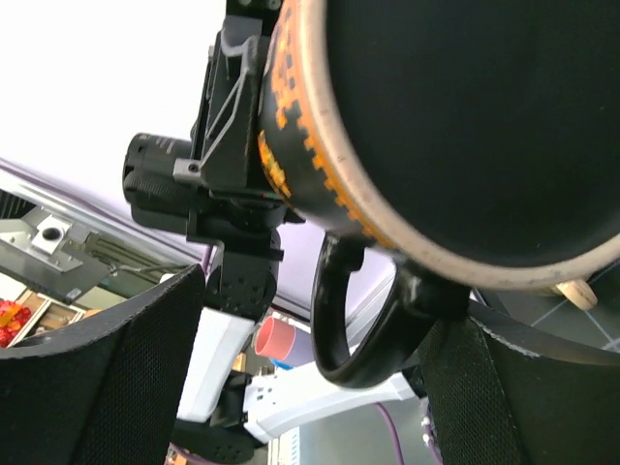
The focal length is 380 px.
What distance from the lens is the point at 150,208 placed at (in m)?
0.28

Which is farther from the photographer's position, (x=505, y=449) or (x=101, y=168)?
(x=101, y=168)

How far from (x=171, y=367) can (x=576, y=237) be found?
117mm

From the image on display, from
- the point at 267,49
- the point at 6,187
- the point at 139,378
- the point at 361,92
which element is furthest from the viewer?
the point at 6,187

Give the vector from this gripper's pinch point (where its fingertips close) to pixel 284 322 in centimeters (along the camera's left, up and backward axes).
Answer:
(5.1, -16.0, -60.1)

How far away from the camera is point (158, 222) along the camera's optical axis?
290mm

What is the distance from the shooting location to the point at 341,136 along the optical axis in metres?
0.07

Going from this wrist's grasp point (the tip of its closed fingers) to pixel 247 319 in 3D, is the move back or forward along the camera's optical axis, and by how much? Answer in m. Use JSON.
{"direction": "forward", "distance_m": 0.177}

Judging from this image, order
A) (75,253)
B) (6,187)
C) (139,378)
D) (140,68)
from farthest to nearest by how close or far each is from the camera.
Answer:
(75,253)
(6,187)
(140,68)
(139,378)

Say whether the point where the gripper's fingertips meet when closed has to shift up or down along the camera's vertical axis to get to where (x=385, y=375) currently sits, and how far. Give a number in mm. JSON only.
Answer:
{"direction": "down", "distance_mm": 24}

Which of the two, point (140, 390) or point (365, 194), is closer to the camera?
point (365, 194)

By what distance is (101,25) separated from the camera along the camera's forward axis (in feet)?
1.66

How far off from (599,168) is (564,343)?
3.8cm

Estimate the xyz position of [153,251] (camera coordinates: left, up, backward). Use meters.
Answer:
(0.282, -0.034, -0.675)

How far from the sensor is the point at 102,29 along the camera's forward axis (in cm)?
50.9

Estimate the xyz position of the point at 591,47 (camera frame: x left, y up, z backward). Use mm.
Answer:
(-55, 36, -74)

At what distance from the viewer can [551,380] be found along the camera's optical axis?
6.5 centimetres

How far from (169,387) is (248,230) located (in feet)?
0.60

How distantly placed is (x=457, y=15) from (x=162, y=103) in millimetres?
571

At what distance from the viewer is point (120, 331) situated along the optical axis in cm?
8.9

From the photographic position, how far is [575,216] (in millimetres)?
76

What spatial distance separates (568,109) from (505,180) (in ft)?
0.06

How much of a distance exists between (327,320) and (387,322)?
0.04 metres

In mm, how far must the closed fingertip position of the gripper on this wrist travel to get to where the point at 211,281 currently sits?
176

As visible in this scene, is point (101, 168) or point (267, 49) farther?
point (101, 168)

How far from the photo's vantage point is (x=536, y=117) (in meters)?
0.07

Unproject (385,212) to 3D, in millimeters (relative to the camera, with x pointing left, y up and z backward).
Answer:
(-14, 4, -71)
